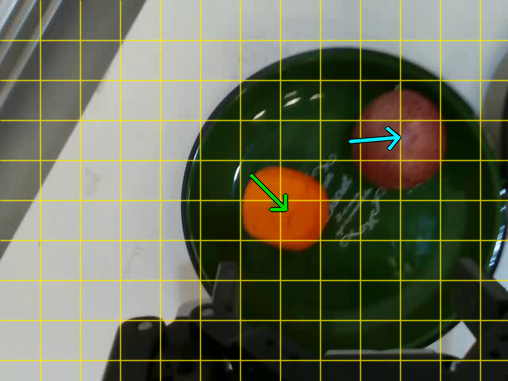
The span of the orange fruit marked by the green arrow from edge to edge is 0.061 m.
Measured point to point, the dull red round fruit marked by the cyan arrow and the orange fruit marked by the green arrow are 0.086 m apart.
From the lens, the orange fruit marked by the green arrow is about 0.322 m away.
